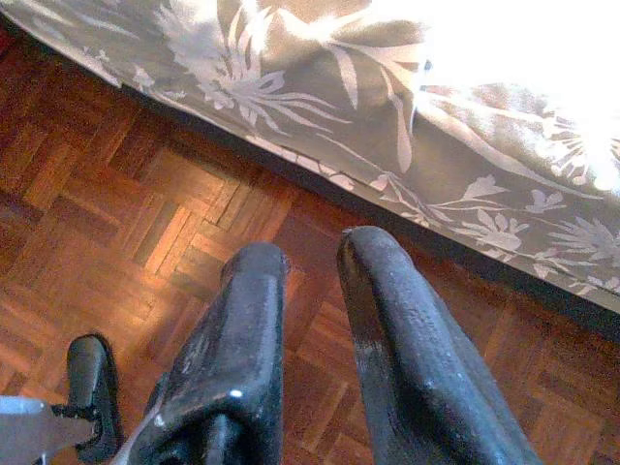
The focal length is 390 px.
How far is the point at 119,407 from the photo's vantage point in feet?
2.193

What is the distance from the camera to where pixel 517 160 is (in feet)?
0.911

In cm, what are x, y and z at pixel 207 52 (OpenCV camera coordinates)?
(-8.8, -15.7, 34.3)

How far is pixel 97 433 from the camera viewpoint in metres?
0.634

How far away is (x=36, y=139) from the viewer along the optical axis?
27.92 inches

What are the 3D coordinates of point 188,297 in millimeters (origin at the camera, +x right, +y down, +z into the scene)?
(-207, 119, 677)

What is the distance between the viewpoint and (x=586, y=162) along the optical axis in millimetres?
262

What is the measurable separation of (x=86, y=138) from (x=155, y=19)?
448 mm

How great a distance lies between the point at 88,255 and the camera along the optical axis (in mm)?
691

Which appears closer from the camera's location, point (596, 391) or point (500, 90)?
point (500, 90)

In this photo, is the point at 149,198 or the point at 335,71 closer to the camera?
the point at 335,71

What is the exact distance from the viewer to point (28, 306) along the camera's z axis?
689mm

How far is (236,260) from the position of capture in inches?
3.27

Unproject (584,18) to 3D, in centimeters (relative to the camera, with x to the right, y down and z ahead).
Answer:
(19.1, -14.5, 26.6)

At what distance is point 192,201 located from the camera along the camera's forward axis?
0.690 metres

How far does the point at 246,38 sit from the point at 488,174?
220mm

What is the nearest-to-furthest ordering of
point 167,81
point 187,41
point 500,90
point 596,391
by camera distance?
point 500,90 → point 187,41 → point 167,81 → point 596,391

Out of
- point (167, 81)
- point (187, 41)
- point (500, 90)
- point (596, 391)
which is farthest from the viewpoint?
point (596, 391)

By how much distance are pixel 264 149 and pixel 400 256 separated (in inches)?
16.09

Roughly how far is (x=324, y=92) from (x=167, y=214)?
47.0 cm

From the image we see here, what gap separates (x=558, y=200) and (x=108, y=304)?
682mm

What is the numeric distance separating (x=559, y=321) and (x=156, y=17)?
2.444 ft

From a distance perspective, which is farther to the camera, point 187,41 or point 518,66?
point 187,41
